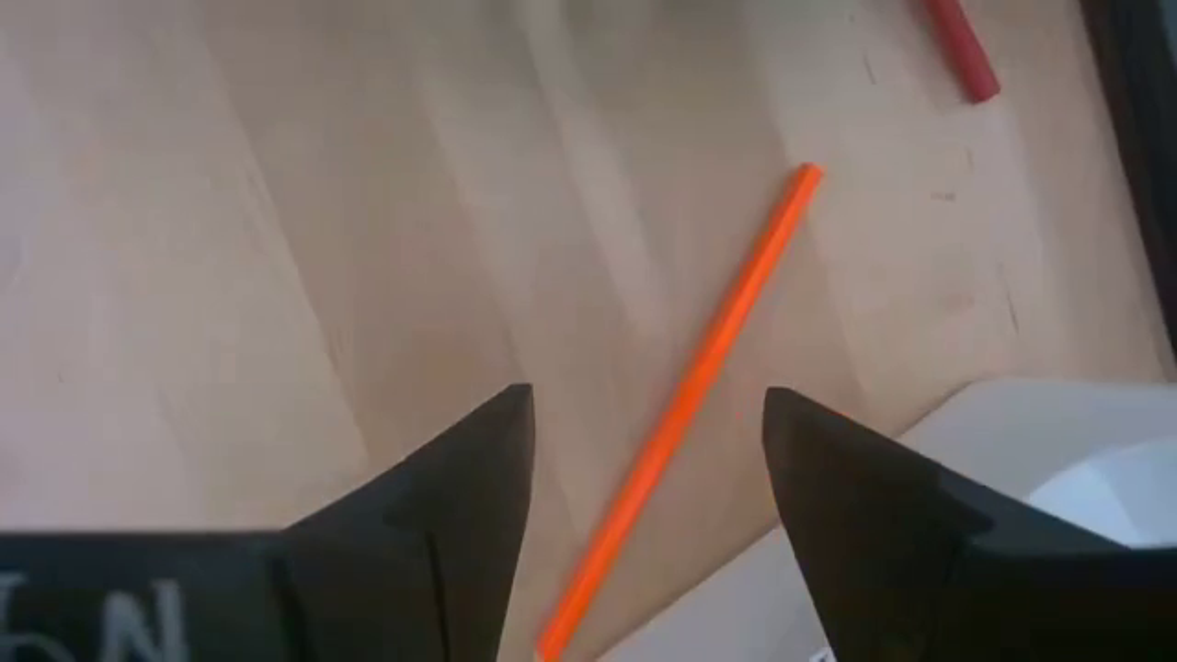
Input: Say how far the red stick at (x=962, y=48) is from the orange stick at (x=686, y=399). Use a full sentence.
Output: A straight line from the red stick at (x=962, y=48) to the orange stick at (x=686, y=399) would be 128mm long.
